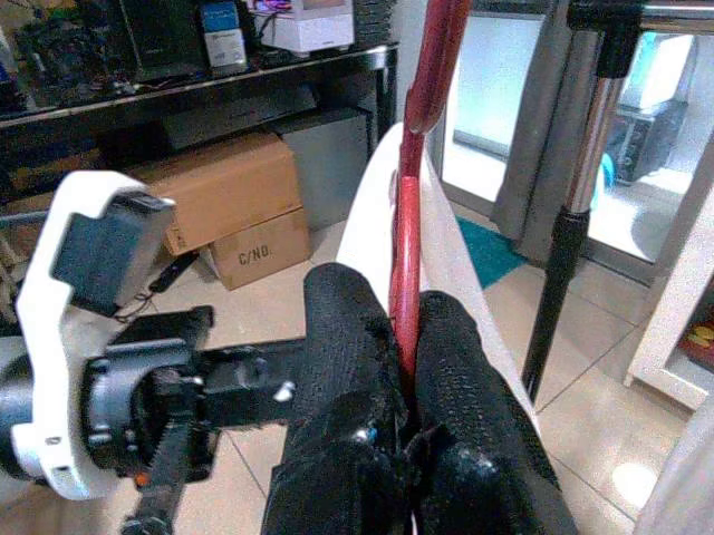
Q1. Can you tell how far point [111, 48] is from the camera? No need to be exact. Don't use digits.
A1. one hundred seven centimetres

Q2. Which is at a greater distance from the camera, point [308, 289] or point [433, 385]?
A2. point [308, 289]

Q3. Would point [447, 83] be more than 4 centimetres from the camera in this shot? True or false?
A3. true

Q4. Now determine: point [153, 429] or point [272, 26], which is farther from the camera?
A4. point [272, 26]

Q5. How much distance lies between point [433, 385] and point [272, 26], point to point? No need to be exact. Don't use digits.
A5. one hundred thirty-seven centimetres

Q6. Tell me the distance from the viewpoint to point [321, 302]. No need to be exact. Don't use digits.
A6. nine centimetres

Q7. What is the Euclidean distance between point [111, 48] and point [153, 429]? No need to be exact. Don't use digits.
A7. one hundred twenty centimetres

